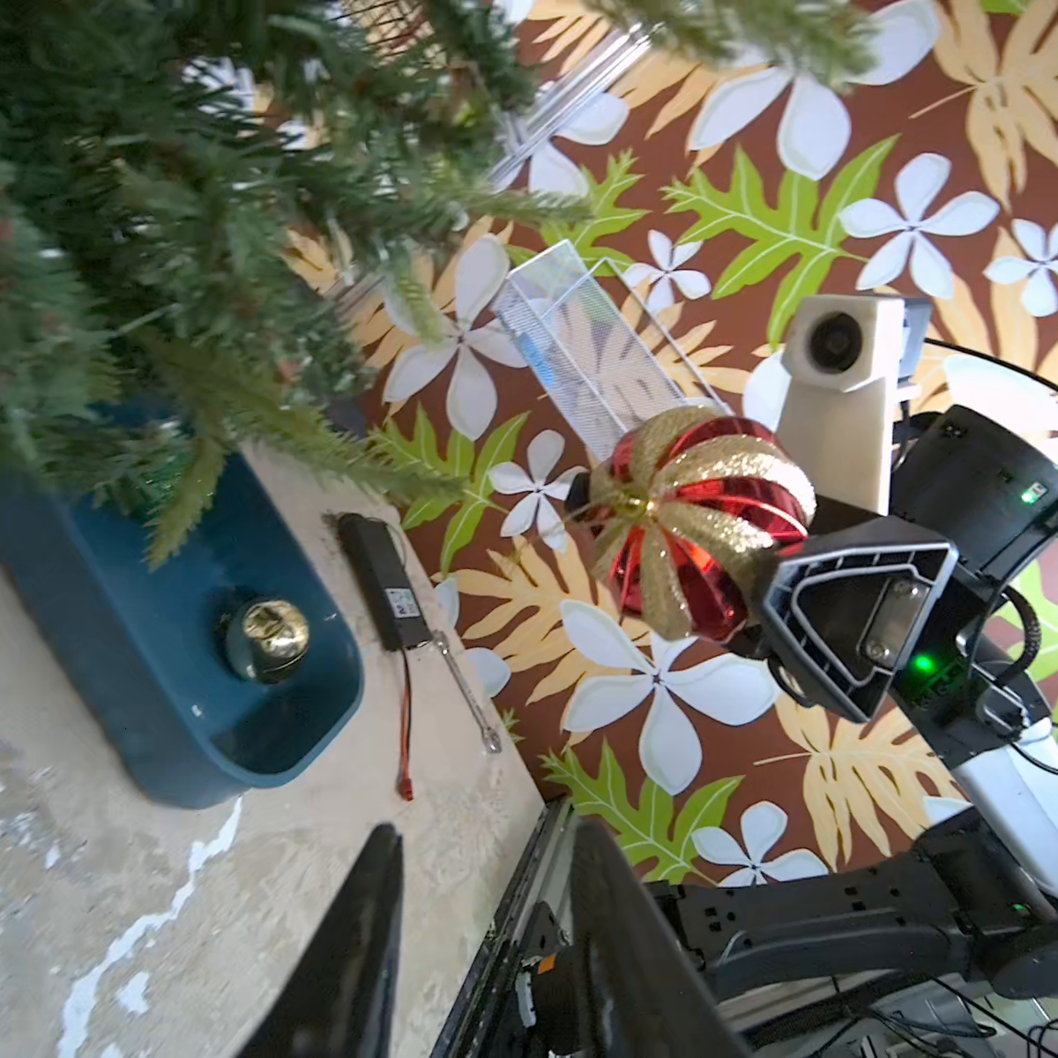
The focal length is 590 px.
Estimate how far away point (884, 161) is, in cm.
67.2
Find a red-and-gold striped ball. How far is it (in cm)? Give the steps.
Pixel: (698, 513)
Edges: (620, 593), (775, 443)
Size in the image = √((775 - 620)² + (593 - 443)²) = 216 px
Physical size ≈ 6.4 cm
Depth = focal length × physical size / size in the image = 590 × 6.4 / 216 = 17.5 cm
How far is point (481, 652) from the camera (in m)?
0.837
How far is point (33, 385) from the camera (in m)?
0.135
